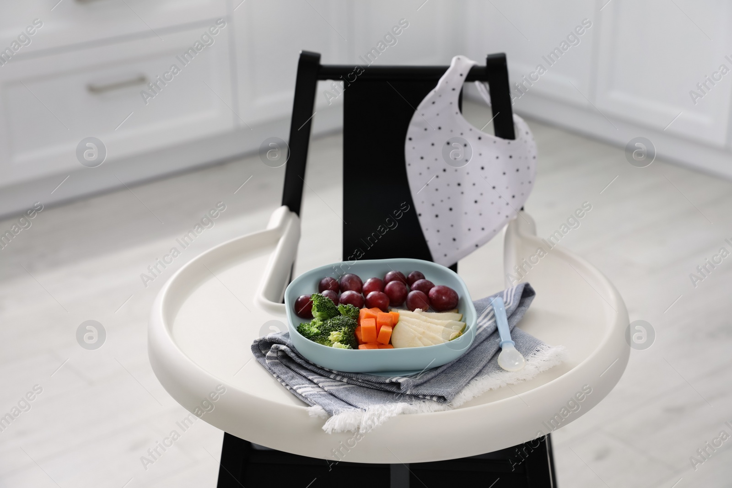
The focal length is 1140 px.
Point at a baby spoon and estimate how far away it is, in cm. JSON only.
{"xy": [506, 341], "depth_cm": 118.3}
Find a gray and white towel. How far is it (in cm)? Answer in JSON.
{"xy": [410, 391], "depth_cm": 111.0}
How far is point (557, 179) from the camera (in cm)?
280.3
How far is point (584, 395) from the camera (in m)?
1.129
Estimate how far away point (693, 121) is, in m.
2.702
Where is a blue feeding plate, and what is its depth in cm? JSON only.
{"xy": [381, 355], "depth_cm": 112.5}
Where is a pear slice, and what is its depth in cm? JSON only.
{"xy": [432, 314], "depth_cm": 118.2}
